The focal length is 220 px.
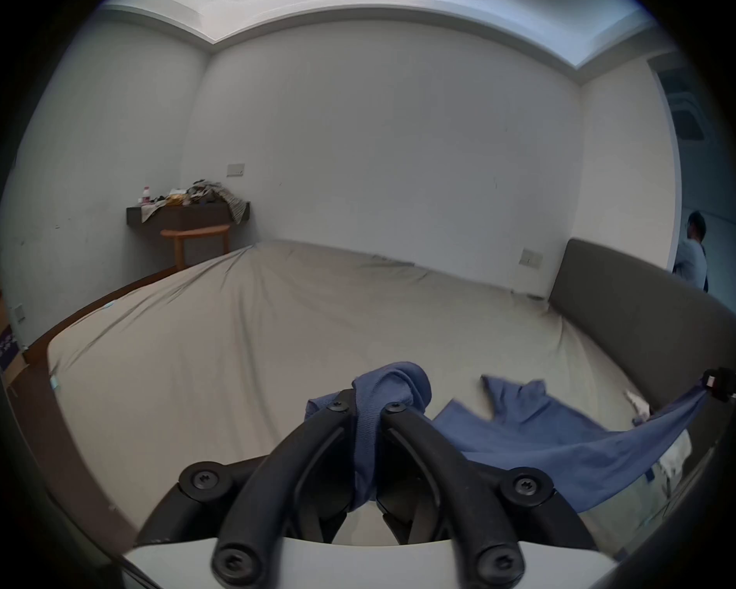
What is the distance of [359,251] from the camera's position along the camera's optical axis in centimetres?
140.6

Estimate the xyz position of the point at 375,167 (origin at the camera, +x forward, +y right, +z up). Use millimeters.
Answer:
(1199, 46, 768)

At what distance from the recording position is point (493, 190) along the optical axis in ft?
3.662

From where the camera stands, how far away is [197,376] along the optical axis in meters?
0.320

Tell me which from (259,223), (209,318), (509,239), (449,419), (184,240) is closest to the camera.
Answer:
(449,419)

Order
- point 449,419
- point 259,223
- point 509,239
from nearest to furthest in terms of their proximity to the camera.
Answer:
point 449,419, point 509,239, point 259,223

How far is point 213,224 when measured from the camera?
110.5 cm

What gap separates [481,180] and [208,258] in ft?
5.708

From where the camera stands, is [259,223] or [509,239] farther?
[259,223]

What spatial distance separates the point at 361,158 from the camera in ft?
3.911

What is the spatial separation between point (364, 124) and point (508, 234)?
1137 mm

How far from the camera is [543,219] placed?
1.097 metres

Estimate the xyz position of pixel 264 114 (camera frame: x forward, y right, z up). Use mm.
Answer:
(1136, -754, 1309)

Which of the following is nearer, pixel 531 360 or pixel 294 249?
pixel 531 360

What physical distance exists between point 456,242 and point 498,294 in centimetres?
40.8

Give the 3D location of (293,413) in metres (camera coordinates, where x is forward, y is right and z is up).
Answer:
(0.314, -0.122, -0.193)

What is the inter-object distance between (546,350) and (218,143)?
8.025 feet

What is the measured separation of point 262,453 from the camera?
9.30 inches

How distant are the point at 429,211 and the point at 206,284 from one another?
1203 millimetres

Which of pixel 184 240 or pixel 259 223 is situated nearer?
pixel 184 240

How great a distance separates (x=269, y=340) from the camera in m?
0.469

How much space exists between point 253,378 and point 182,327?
0.273 metres

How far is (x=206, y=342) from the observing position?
0.408 m
